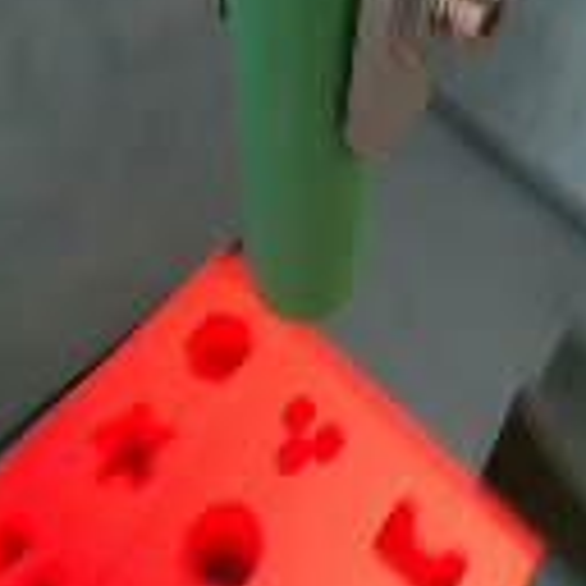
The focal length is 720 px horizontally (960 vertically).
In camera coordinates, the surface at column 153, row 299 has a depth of 491 millimetres.
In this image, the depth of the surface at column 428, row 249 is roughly 566 millimetres.
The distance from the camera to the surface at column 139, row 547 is 362 millimetres.
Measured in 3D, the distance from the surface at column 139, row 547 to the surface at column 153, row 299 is 159 millimetres.
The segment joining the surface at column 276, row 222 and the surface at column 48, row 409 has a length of 333 millimetres.
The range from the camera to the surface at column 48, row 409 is 449 millimetres.
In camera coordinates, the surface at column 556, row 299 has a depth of 558 millimetres.
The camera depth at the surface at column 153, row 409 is 401 millimetres.
